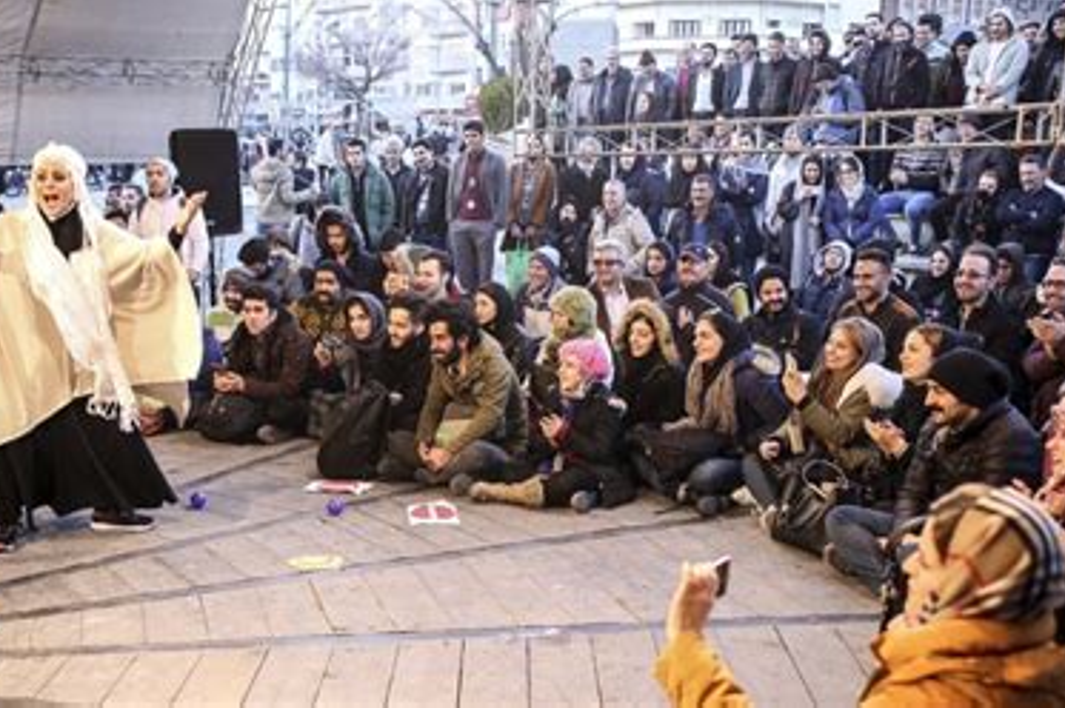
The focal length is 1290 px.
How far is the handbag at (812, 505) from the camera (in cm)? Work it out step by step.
Opposite edges: (831, 461), (783, 543)
Actual size ≈ 35.6 cm
Size in the image = √((831 − 783)² + (543 − 461)²) = 95 px
Distance = focal length × actual size / size in the image = 1290 × 35.6 / 95 = 483.4 cm
